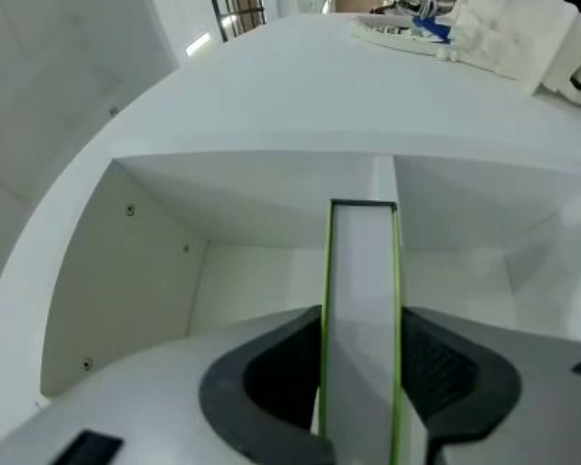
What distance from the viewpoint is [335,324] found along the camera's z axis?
9.0 centimetres

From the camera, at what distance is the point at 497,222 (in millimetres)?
214

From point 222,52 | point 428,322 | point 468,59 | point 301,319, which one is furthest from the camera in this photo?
point 222,52

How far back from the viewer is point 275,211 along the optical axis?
275mm

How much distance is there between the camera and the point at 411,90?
52.4 cm

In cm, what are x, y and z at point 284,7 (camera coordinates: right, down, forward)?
(-36.2, -331.1, 231.8)

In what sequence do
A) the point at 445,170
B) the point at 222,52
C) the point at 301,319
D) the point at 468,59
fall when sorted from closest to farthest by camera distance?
the point at 301,319
the point at 445,170
the point at 468,59
the point at 222,52

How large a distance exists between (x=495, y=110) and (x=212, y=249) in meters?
0.921

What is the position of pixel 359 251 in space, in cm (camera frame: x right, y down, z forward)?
(3.1, 0.9, 9.6)

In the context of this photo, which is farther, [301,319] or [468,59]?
[468,59]

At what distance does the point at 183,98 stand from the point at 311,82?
49.4 cm

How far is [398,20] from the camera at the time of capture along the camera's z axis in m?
0.832

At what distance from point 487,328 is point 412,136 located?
0.534ft

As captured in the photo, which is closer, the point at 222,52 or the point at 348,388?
the point at 348,388

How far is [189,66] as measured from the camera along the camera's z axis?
931 millimetres

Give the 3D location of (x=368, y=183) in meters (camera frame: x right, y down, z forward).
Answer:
(0.072, -0.046, 0.190)

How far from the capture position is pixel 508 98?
1.464ft

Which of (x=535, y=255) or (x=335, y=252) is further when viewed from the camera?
(x=535, y=255)

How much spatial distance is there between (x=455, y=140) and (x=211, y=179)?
0.249 meters

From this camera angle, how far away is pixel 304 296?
36.3 cm

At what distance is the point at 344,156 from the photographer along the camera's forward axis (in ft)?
0.547

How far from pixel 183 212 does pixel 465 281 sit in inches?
18.67

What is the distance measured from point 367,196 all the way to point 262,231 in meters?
0.182
